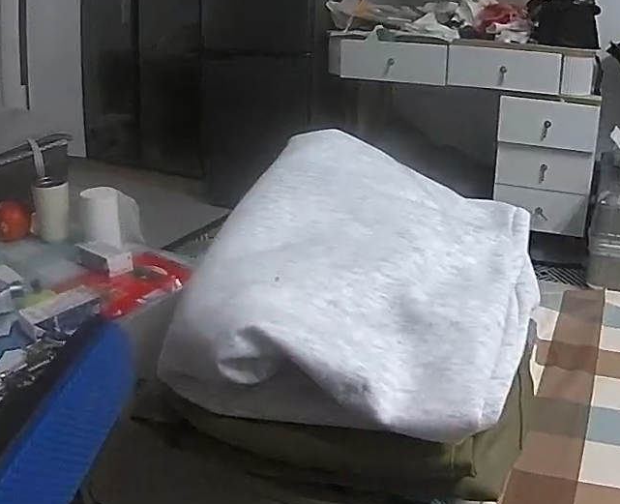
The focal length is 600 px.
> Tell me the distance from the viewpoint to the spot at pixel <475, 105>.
75.6 inches.
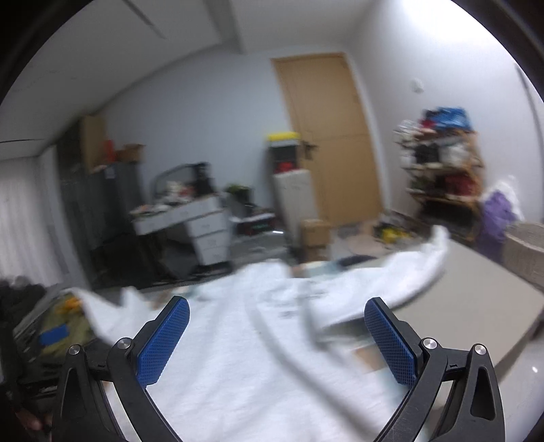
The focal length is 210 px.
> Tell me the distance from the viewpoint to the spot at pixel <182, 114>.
70.1 inches.
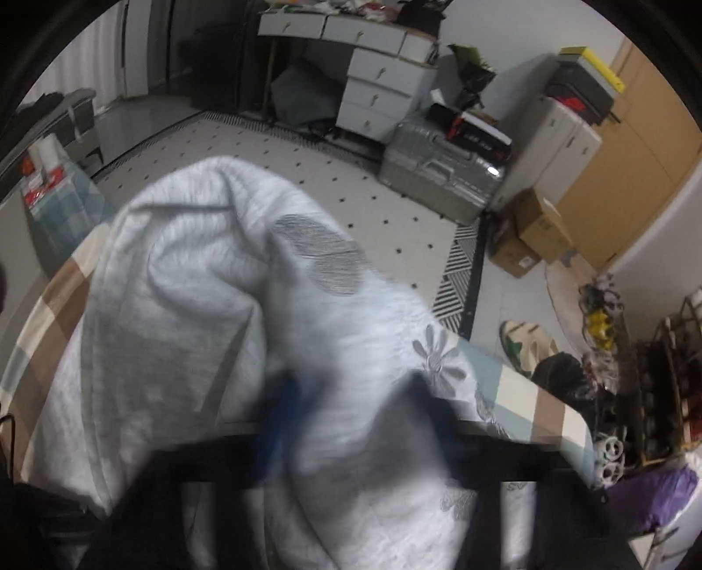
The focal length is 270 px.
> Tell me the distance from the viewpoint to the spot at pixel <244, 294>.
6.3 inches.
